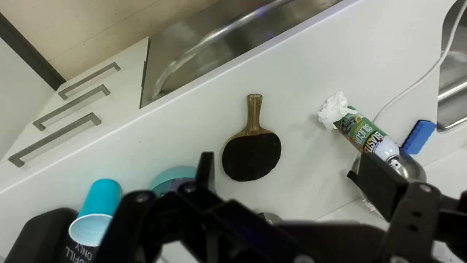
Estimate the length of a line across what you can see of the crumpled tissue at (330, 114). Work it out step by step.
Actual span ≈ 7.1 cm
Edges: (321, 122), (347, 101)
Span in pixels = √((347 - 321)² + (122 - 101)²) = 33 px
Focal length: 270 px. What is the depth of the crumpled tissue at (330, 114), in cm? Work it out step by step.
Distance = focal length · actual span / span in pixels = 270 · 7.1 / 33 = 58.1 cm
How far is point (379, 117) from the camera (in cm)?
65.7
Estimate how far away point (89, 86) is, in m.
0.811
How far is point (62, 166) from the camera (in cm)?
52.7
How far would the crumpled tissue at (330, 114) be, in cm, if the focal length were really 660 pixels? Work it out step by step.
Distance = focal length · actual span / span in pixels = 660 · 7.1 / 33 = 142.0 cm
